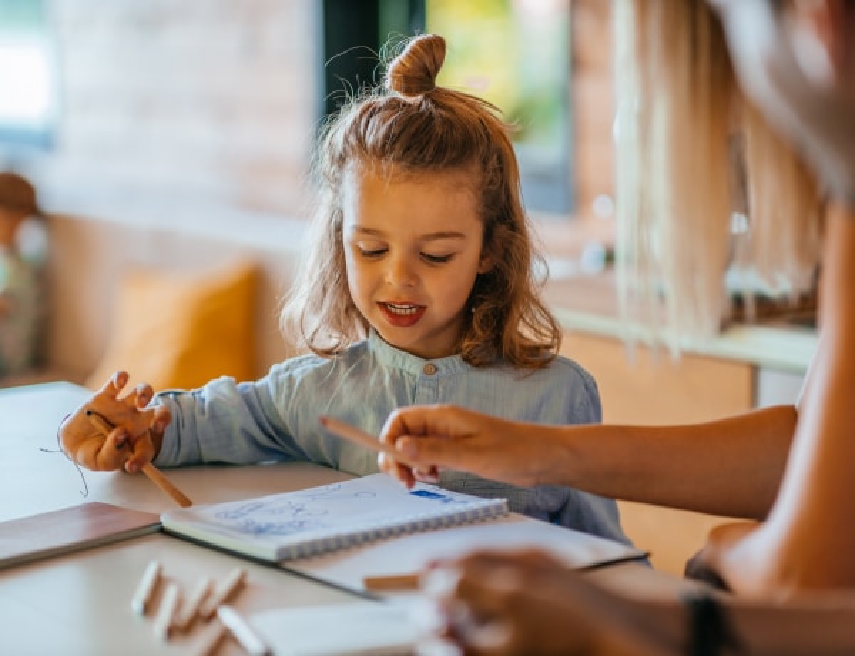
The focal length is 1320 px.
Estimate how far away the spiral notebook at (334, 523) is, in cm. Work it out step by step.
Edges: (161, 523), (508, 508)
Physical span ≈ 31.7 cm
Apparent span = √((508 − 161)² + (523 − 508)²) = 347 px
Distance = focal length × physical span / apparent span = 1320 × 31.7 / 347 = 120.6 cm
